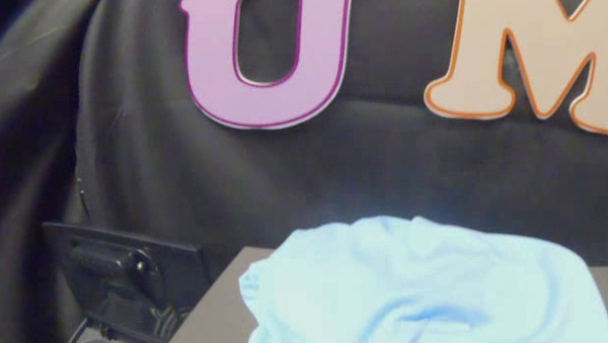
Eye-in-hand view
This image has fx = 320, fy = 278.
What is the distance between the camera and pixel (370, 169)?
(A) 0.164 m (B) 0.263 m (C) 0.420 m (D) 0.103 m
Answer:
(C)
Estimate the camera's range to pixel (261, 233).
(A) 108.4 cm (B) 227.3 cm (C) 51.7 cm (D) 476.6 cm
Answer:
(C)
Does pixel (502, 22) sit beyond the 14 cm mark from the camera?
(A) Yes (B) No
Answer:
(A)
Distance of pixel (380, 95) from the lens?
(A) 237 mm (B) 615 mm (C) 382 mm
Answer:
(C)
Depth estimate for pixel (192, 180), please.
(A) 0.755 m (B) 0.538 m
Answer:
(B)
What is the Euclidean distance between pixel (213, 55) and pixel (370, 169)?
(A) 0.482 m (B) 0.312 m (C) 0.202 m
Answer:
(B)
